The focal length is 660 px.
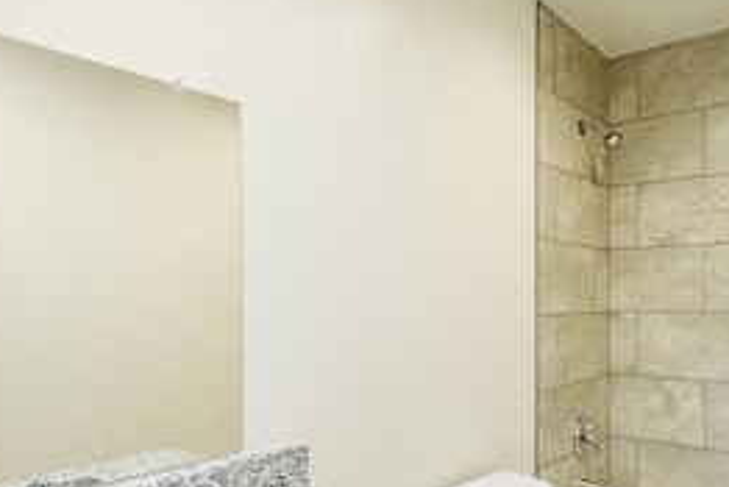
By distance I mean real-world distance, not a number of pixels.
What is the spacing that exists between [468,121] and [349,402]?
1.05 m

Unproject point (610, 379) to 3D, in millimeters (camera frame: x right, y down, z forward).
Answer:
(1183, 659, 3038)

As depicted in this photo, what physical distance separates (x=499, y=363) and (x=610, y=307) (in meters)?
1.03

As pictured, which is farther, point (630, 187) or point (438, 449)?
point (630, 187)

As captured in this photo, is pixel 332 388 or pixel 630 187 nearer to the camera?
pixel 332 388

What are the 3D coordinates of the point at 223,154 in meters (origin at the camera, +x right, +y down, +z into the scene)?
(-0.31, -0.19, 1.51)

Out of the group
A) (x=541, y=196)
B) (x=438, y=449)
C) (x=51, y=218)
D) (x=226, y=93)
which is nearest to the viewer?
(x=51, y=218)

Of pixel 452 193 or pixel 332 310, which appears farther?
pixel 452 193

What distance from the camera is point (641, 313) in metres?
2.97

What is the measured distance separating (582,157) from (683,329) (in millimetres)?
889

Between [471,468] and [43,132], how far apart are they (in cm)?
162

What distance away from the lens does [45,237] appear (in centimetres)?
128

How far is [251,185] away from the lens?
1.56 meters

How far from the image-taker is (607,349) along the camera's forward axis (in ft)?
10.00

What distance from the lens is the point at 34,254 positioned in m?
1.26

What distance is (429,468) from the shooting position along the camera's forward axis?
2.00m

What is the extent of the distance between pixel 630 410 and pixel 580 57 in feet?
5.32

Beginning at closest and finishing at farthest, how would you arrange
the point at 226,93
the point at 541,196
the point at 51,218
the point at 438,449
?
the point at 51,218, the point at 226,93, the point at 438,449, the point at 541,196

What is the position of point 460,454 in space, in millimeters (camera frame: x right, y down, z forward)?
(324, 705, 2118)

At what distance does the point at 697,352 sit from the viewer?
9.20 feet

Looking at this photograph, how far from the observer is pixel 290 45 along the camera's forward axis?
168cm

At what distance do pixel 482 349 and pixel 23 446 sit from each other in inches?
57.3

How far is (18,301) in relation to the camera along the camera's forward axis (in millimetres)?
1243
